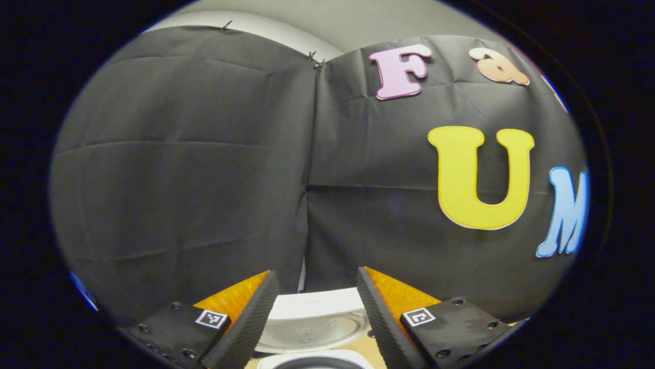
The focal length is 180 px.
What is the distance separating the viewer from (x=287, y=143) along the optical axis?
2.297ft

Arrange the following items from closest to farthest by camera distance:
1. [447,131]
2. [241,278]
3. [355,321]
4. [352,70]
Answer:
[355,321] < [447,131] < [241,278] < [352,70]

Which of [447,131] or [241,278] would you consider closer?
[447,131]

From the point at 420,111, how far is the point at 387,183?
12.25 inches

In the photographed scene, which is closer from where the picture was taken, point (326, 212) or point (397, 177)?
point (397, 177)

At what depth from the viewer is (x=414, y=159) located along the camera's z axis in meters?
0.53

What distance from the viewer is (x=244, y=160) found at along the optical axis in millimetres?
581

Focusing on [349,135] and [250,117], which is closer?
[250,117]

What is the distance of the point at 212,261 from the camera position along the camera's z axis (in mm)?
476

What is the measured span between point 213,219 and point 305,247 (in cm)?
43.4

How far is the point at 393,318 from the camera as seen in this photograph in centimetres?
6.4

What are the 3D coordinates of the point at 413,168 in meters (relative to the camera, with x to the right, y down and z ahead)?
(0.273, -0.060, 0.528)

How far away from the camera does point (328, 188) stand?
728mm

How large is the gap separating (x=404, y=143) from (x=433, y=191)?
0.653 feet

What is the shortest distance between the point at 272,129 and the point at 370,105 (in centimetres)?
39.6

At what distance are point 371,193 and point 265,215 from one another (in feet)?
1.30

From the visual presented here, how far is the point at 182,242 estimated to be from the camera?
1.343 ft

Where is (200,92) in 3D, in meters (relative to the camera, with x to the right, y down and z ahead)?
(-0.439, -0.385, 0.441)

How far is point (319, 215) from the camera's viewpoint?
2.492 feet

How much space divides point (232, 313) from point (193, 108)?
2.175 ft

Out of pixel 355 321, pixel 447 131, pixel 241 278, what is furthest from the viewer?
pixel 241 278

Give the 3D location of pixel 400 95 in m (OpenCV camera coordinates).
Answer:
(0.268, -0.371, 0.545)

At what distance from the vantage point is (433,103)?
0.47 m
